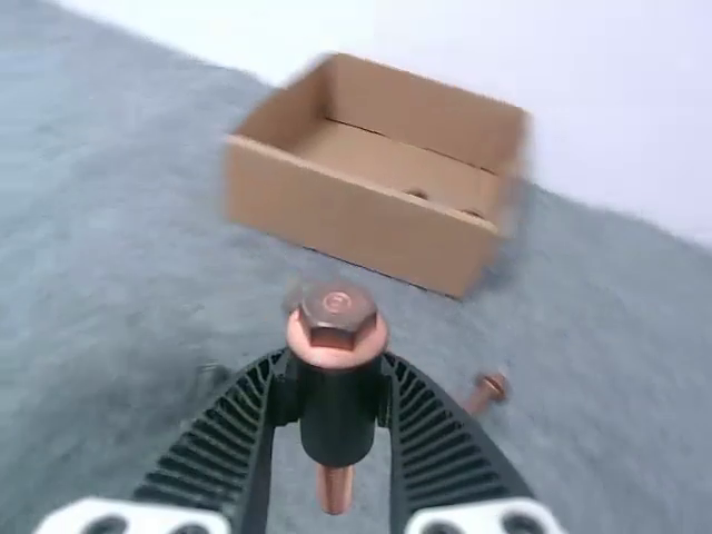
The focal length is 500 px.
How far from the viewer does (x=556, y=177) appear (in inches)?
18.80

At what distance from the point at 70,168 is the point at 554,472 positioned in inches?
15.31

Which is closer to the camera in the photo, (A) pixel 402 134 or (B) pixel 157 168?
(B) pixel 157 168

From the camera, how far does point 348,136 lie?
47.6 centimetres

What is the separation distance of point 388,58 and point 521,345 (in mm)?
298

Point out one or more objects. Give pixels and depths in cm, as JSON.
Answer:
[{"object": "copper bolt", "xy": [334, 315], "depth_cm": 10.6}, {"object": "black sleeve", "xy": [337, 421], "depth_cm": 11.8}]

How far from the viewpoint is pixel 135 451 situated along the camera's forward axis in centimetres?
24.4

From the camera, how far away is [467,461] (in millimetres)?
87

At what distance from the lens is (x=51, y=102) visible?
1.431 ft

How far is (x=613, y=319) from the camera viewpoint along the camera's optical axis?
363mm

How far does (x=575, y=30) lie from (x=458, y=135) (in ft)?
0.402

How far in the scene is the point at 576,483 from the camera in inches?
10.60

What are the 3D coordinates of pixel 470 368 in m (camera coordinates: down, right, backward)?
(0.063, 0.064, -0.311)

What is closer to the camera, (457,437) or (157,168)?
(457,437)

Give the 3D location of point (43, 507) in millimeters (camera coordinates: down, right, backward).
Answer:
(106, -142, -220)

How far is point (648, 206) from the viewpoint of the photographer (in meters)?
0.460

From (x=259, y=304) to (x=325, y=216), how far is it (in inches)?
2.88

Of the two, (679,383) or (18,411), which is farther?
(679,383)
